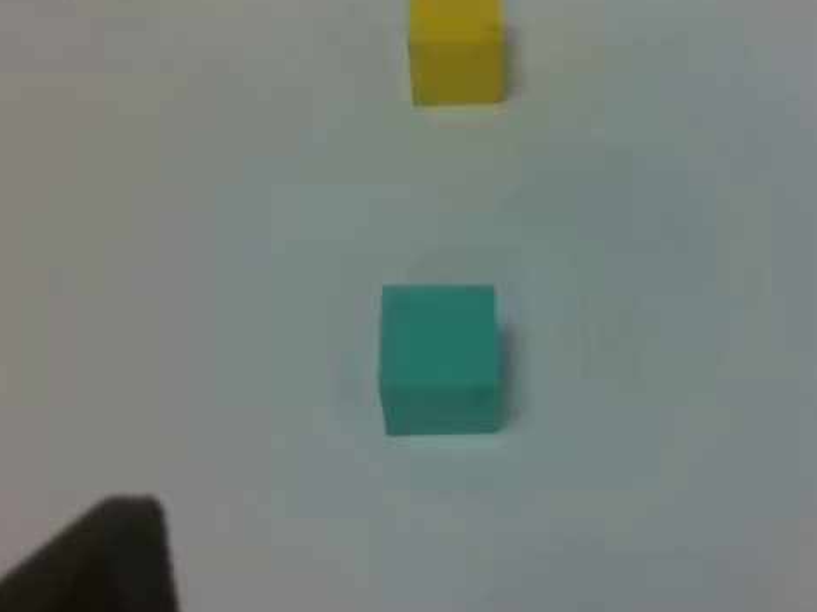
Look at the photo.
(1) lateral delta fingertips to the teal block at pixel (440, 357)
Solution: The arm's lateral step to align the jaws with the teal block at pixel (440, 357) is 1.5 centimetres left.
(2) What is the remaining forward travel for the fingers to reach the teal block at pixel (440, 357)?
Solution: Along where the gripper points, the separation between its tips and the teal block at pixel (440, 357) is 22.0 centimetres.
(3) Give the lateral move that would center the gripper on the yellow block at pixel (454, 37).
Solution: The horizontal offset in the image from the tool tip to the yellow block at pixel (454, 37) is 1.0 centimetres left.
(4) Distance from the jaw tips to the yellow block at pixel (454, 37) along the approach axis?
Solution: The axial distance from the jaws to the yellow block at pixel (454, 37) is 34.9 centimetres.
